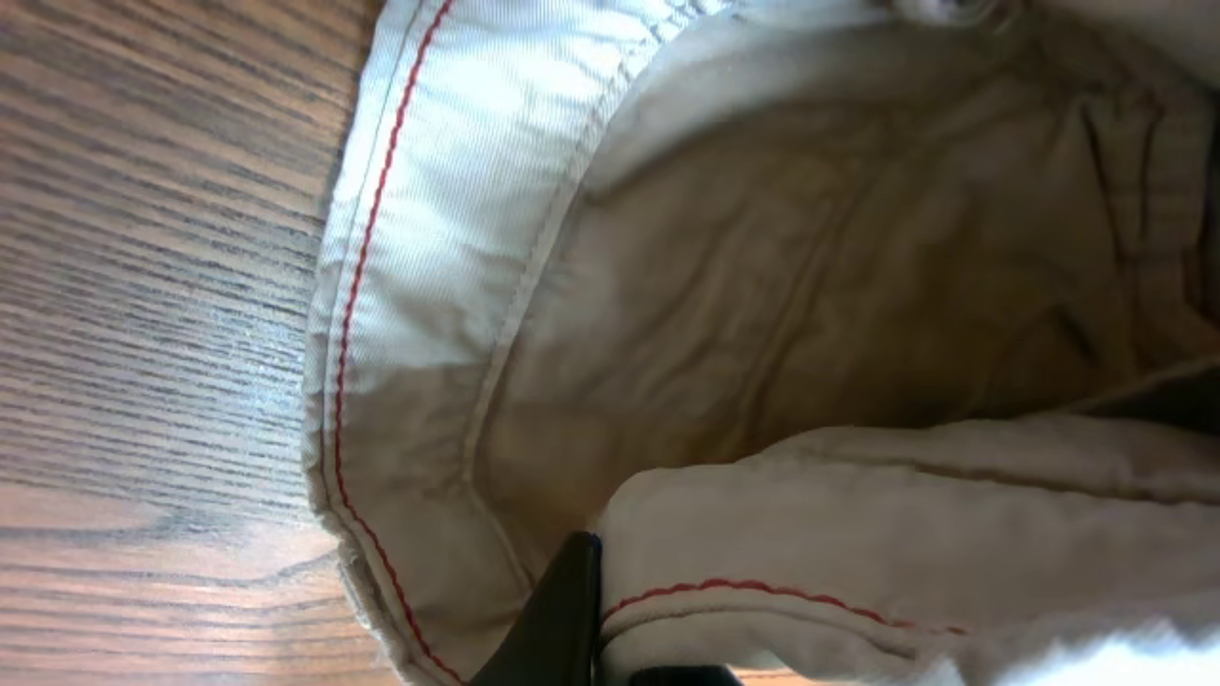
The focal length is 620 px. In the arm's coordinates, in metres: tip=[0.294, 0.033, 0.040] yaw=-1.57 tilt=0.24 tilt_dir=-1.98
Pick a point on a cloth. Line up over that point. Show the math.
Cloth: at (832, 218)
Where the gripper would land: (558, 377)
Error right in the image ≈ 0.059 m
Error up in the image ≈ 0.034 m
Image right, in the arm's axes = (cos(yaw), sin(yaw)) = (cos(-1.57), sin(-1.57)) = (0.001, -1.000)
Image up, in the arm's axes = (-sin(yaw), cos(yaw)) = (1.000, 0.001)
Move = error right * image right + error up * image up = 0.059 * (0.001, -1.000) + 0.034 * (1.000, 0.001) = (0.034, -0.059) m
New position = tip + move = (0.294, 0.033) + (0.034, -0.059) = (0.328, -0.026) m
Distance to move = sqrt(0.034^2 + (-0.059)^2) = 0.068 m
Lined up already (within 0.02 m)? 0.068 >= 0.02, so no
